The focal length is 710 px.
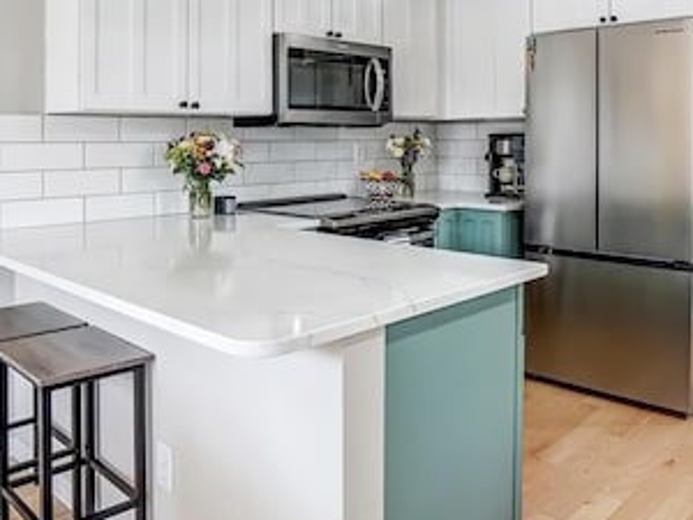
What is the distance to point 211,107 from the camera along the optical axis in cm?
309

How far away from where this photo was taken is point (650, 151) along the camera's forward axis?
122 inches

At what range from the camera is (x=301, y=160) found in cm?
391

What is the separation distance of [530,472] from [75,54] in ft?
7.71

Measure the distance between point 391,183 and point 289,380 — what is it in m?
2.51

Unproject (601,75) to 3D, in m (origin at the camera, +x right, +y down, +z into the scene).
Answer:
(1.21, -0.87, 3.21)

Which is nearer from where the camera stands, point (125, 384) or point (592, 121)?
point (125, 384)

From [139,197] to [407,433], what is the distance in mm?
1981

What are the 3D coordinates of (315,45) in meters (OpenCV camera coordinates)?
(-0.15, -1.04, 3.33)

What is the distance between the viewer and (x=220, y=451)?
1.85m

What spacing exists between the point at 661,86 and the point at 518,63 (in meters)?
0.98

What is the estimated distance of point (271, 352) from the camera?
130cm

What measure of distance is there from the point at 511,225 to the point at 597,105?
0.80m

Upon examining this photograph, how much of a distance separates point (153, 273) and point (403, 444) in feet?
2.63

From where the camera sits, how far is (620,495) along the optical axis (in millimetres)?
2578

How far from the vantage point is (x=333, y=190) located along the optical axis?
4090 mm

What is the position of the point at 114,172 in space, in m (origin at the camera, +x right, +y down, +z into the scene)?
(-1.01, -0.39, 3.14)

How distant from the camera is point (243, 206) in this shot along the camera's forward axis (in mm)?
3618

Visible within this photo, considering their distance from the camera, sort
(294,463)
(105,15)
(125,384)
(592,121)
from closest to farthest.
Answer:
(294,463) → (125,384) → (105,15) → (592,121)

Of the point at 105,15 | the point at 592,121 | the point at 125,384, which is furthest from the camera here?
the point at 592,121

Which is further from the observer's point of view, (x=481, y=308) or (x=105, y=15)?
(x=105, y=15)

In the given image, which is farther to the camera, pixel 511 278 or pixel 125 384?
pixel 125 384

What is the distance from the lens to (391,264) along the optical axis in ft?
6.73
